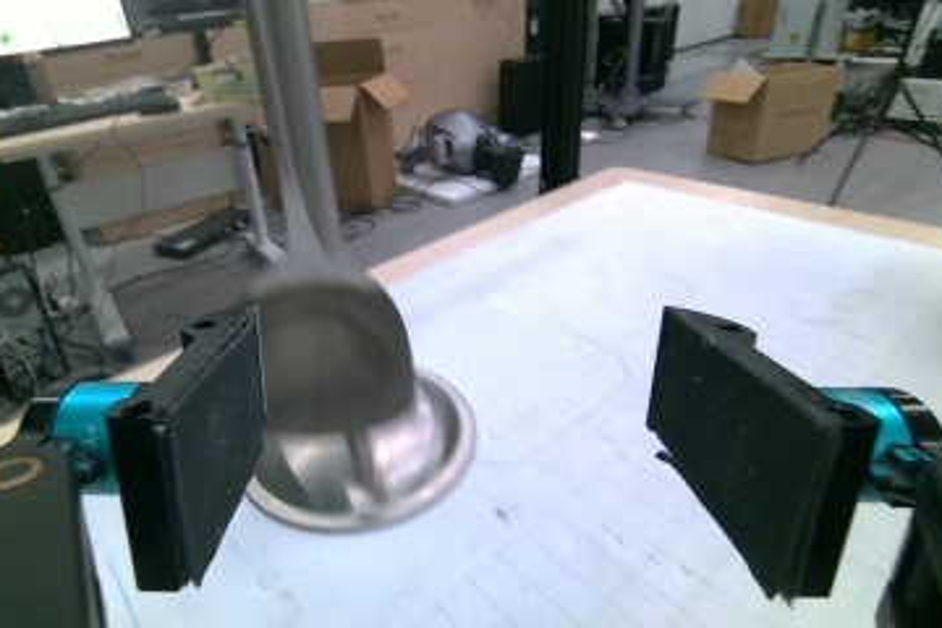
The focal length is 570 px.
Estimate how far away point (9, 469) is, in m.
0.06
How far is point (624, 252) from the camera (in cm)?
54.3
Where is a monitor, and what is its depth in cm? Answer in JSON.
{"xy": [32, 24], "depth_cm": 139.5}
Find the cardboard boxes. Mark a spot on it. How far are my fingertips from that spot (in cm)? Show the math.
Where the fingertips would meet: pixel (451, 351), depth: about 11.4 cm
Cardboard boxes: pixel (770, 108), depth: about 244.5 cm
Forward = object depth - fingertip depth = 244.5 - 11.4 = 233.1 cm
Right of the fingertips: about 158.4 cm
Down from the fingertips: about -90.1 cm
Straight-line distance = sqrt(forward^2 + right^2 + down^2) = sqrt(233.1^2 + 158.4^2 + (-90.1)^2) = 295.9 cm
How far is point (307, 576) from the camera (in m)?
0.28
